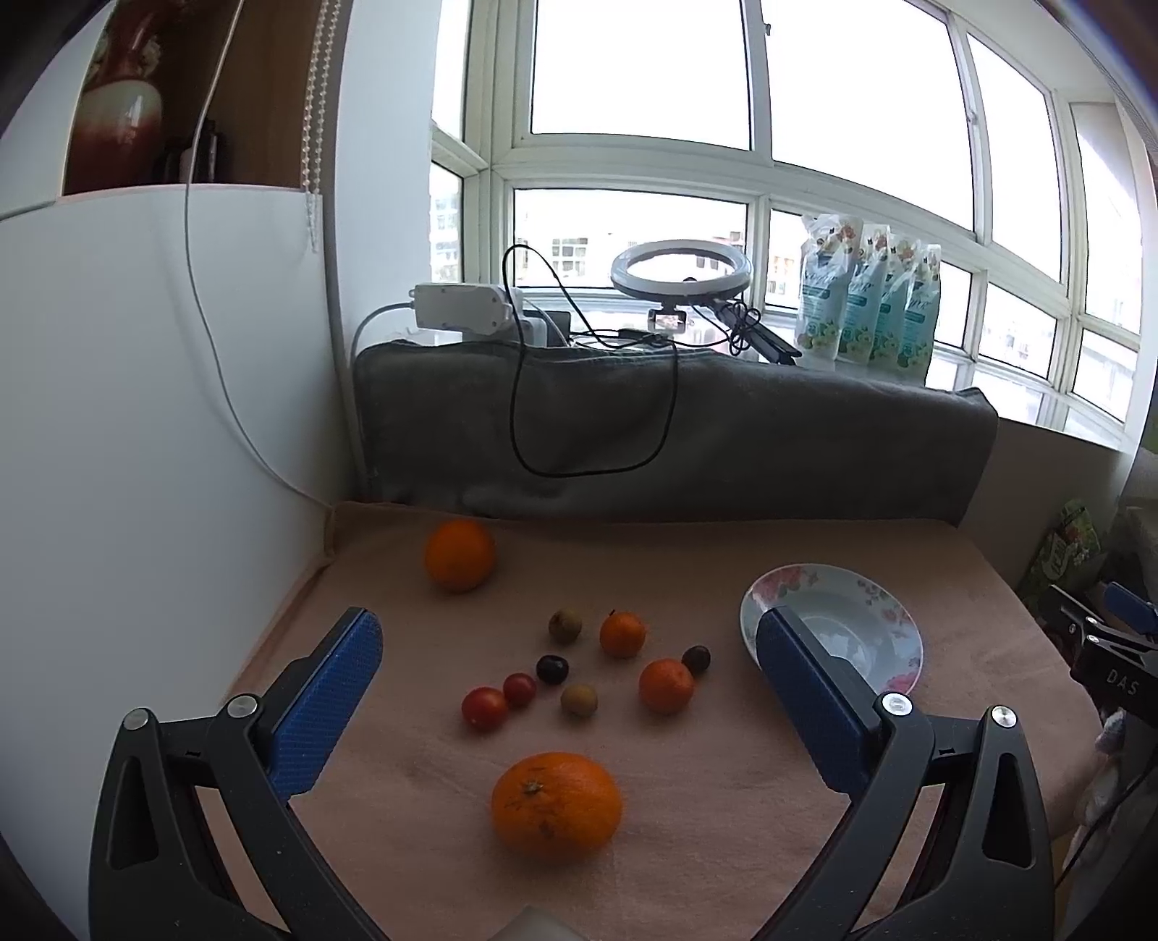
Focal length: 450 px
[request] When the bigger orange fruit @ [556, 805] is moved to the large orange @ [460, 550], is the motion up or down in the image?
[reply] Up.
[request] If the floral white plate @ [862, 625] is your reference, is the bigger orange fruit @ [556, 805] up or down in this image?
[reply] Down.
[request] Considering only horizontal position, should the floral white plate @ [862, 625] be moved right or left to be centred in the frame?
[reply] Left.
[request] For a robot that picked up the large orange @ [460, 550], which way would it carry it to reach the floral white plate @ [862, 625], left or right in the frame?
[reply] Right.
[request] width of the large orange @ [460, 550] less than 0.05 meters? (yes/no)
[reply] No.
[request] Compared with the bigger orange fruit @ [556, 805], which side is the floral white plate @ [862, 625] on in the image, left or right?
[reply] Right.
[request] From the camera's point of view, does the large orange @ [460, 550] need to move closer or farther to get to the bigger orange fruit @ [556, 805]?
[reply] Closer.
